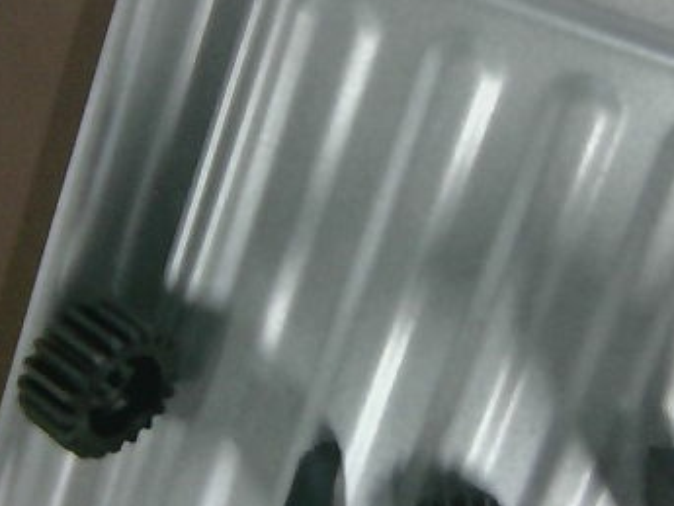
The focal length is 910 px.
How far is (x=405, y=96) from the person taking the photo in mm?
142

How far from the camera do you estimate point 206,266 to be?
15.1cm

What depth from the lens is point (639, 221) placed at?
0.144m

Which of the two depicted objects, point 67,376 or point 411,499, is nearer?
point 67,376

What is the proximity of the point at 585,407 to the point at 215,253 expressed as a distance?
66 millimetres

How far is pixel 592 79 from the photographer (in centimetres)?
13.9

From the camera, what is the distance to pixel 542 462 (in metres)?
0.155

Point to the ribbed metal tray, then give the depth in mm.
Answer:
(581, 153), 142 mm

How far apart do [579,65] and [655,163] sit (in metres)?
0.020

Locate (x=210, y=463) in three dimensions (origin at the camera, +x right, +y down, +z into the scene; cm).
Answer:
(-2.1, 3.5, 16.0)

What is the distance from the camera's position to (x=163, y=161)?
0.147 metres

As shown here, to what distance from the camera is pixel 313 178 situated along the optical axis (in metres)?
0.146

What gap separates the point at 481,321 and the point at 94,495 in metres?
0.072

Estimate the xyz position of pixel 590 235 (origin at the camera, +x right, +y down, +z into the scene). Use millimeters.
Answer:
(41, -3, 145)

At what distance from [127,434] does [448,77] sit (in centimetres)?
7.4

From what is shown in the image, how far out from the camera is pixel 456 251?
147 mm
